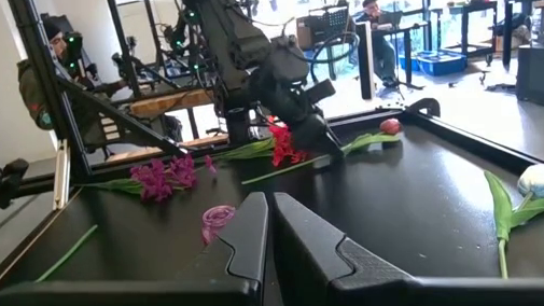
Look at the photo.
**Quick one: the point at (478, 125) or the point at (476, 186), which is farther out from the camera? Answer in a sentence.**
Of the point at (476, 186) and the point at (478, 125), the camera is farther from the point at (478, 125).

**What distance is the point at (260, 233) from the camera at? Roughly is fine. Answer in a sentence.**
The z-distance from the camera to the point at (260, 233) is 76 millimeters.

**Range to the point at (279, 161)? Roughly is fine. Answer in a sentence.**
The camera is separated from the point at (279, 161) by 653 millimeters.

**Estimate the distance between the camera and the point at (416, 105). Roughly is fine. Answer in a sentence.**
Measured from the camera, the point at (416, 105) is 775 millimeters away.

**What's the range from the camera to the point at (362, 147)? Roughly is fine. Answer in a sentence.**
Along the camera's viewing axis, the point at (362, 147) is 692 millimeters out.

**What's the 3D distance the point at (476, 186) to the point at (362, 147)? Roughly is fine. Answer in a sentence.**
The distance of the point at (476, 186) from the point at (362, 147) is about 230 millimeters.

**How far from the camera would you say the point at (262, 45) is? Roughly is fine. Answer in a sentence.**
From where the picture was taken, the point at (262, 45) is about 606 millimeters away.

